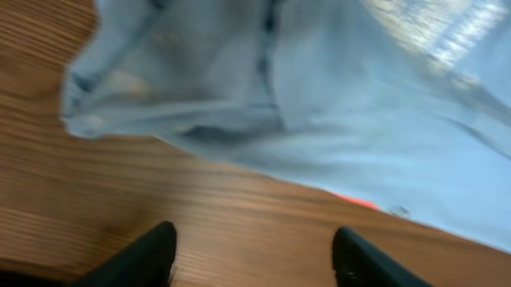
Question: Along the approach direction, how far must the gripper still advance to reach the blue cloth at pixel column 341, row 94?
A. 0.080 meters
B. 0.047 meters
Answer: A.

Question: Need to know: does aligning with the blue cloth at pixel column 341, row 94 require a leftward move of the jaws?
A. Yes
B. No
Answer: B.

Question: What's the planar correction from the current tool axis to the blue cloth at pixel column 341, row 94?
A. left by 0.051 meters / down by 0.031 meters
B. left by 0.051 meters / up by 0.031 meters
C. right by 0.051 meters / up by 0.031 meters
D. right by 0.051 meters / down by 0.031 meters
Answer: C.

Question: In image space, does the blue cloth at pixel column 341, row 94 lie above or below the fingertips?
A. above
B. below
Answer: A.

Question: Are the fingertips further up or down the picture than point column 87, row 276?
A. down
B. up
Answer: B.

